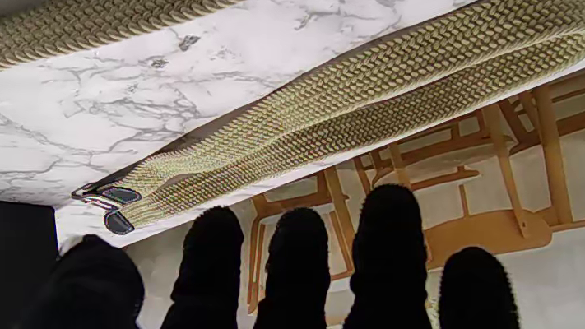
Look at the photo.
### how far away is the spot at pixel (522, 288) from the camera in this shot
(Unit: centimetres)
53.5 cm.

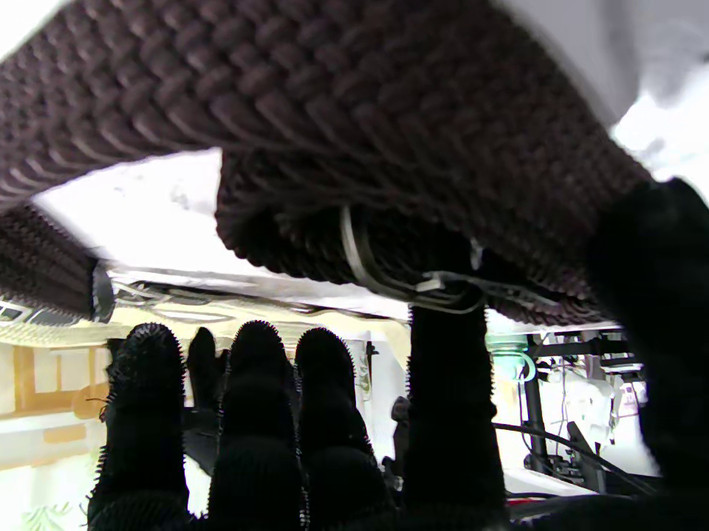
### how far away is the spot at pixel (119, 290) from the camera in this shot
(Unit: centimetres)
26.7 cm.

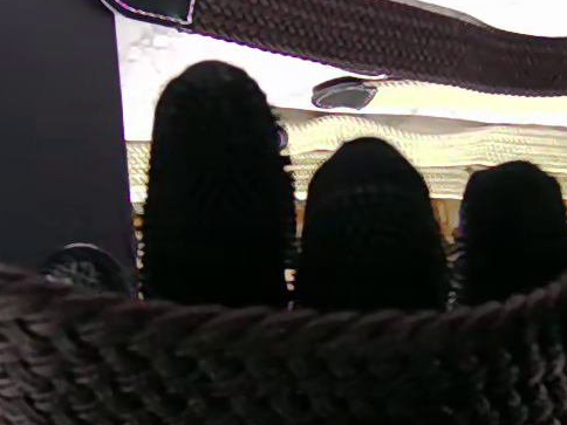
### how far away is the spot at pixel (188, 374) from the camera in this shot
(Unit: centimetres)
8.3 cm.

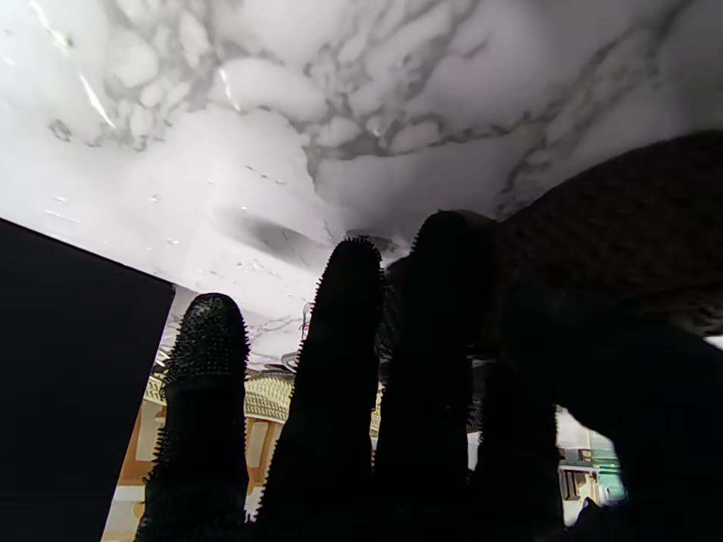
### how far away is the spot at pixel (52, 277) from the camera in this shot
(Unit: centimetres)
15.2 cm.

